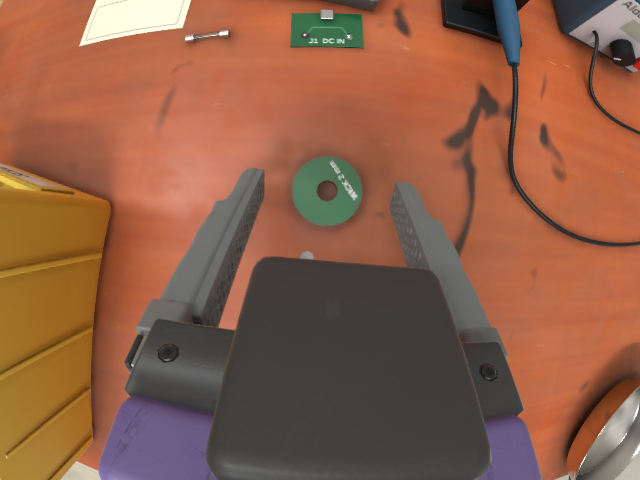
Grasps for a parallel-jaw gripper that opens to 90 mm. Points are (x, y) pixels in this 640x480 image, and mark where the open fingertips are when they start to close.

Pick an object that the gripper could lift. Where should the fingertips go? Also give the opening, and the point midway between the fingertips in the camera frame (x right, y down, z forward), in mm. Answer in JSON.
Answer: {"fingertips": [[280, 168], [373, 214]], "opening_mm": 64, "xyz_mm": [4, -30, 194]}

